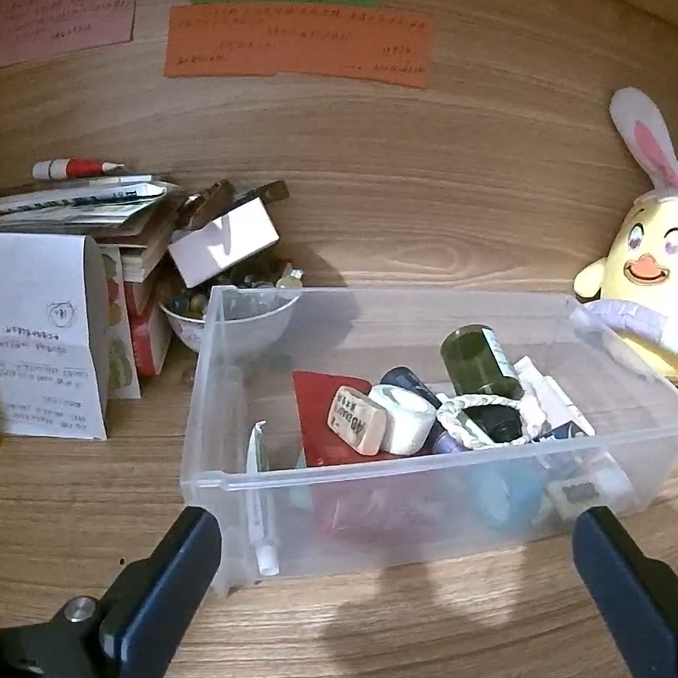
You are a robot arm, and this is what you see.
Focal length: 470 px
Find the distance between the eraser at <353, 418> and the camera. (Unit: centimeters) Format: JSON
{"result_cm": 23.5}

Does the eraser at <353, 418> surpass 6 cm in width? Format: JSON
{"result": false}

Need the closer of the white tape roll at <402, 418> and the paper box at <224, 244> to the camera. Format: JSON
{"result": "white tape roll"}

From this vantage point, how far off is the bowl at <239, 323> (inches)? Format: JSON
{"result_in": 11.2}

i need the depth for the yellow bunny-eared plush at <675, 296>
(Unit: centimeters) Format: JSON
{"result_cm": 33.1}

